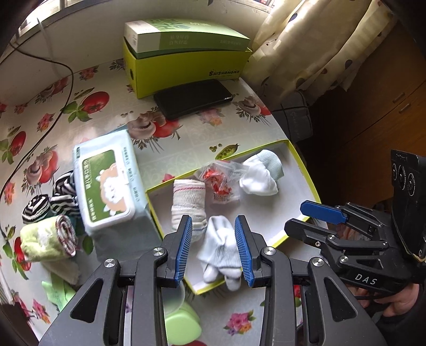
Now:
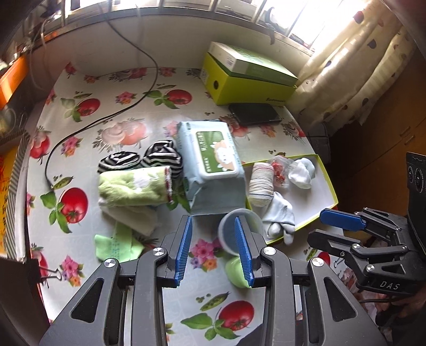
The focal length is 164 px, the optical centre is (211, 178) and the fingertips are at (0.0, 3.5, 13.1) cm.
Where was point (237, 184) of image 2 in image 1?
[137, 225]
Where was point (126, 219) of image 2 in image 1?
[54, 270]
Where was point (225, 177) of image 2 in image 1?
[116, 223]
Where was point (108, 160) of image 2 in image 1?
[26, 210]
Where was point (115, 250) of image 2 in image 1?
[56, 296]
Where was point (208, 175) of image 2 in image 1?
[93, 226]
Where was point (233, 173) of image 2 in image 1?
[125, 216]
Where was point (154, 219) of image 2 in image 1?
[73, 268]
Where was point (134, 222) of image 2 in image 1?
[60, 272]
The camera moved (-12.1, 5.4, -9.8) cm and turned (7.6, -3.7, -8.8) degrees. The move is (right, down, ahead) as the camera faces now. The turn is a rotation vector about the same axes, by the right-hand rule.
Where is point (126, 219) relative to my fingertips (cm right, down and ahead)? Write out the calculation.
Same point in image 1: (54, 270)
Lens distortion: too large to triangulate
Depth by eye ≈ 22.3 cm
Right of the camera ≈ -13.1 cm
Down from the camera ≈ 6.4 cm
From the fingertips = (right, down, depth) - fingertips = (-13.1, 6.4, 22.3) - (0.0, 3.5, 13.1) = (-13.1, 2.9, 9.2) cm
Between the fingers? no
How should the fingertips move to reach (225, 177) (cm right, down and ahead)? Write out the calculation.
Same point in image 1: (116, 223)
Lens distortion: too large to triangulate
Depth by eye ≈ 24.8 cm
Right of the camera = (x - centre x) × depth / focal length = (225 - 211) × 24.8 / 164 = 2.1 cm
Down from the camera = (y - centre y) × depth / focal length = (177 - 178) × 24.8 / 164 = -0.2 cm
From the fingertips = (right, down, depth) - fingertips = (2.1, -0.2, 24.8) - (0.0, 3.5, 13.1) = (2.1, -3.7, 11.7) cm
Between the fingers? no
